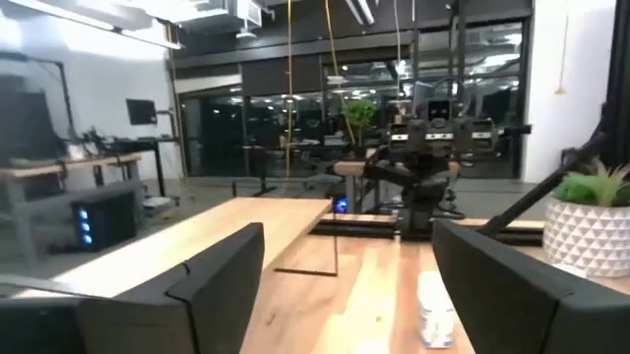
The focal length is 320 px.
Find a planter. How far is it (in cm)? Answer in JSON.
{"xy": [587, 230], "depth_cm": 54.2}
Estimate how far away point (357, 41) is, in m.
4.12
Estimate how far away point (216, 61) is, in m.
4.58
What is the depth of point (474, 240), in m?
0.09
